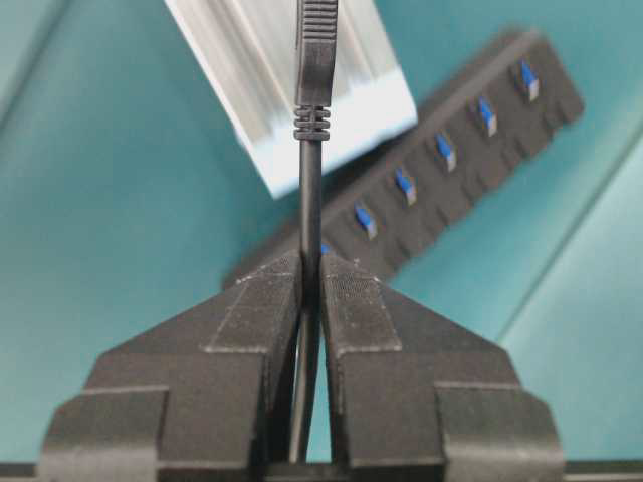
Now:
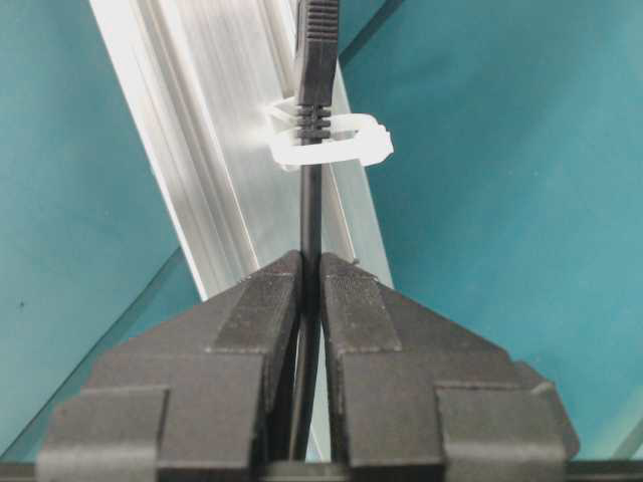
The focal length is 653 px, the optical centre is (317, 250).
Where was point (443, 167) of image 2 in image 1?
out of view
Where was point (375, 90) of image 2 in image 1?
out of view
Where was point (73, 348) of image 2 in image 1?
[26, 22]
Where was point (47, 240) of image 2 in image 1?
out of view
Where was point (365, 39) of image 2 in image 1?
out of view
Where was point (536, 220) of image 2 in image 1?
out of view
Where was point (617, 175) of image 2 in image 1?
out of view
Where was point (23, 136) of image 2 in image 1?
out of view
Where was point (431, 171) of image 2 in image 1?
out of view
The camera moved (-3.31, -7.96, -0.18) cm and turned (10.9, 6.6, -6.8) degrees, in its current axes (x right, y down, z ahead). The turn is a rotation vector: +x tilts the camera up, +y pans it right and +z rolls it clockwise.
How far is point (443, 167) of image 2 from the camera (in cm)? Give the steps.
Match in image 1: out of view, so can't triangulate
Estimated depth ≈ 24.3 cm
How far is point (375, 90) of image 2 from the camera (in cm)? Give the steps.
Match in image 1: out of view, so can't triangulate
Estimated depth ≈ 22.6 cm
